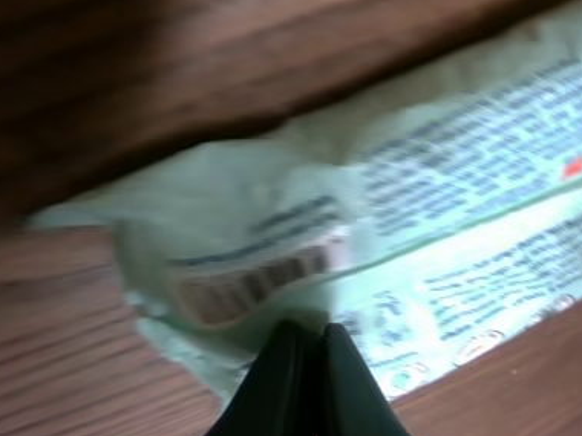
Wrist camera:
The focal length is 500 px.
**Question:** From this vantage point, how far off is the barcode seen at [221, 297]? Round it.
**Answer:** around 8cm

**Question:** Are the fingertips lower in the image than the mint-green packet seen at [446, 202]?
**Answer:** yes

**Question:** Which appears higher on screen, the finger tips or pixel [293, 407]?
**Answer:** the finger tips

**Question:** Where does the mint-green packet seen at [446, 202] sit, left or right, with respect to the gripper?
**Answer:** right

